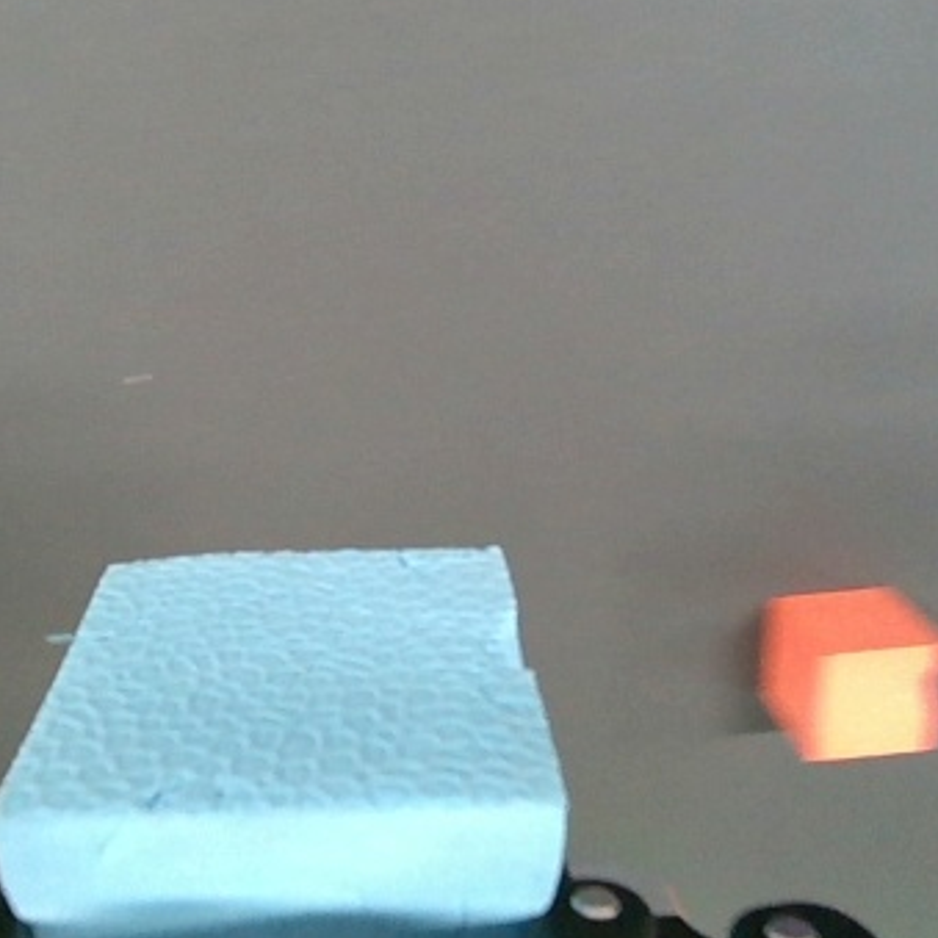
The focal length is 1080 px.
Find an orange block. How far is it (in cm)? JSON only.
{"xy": [853, 657], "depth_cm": 51.7}
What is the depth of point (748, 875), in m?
0.632
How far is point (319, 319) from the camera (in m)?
0.510
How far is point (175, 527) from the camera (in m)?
0.543
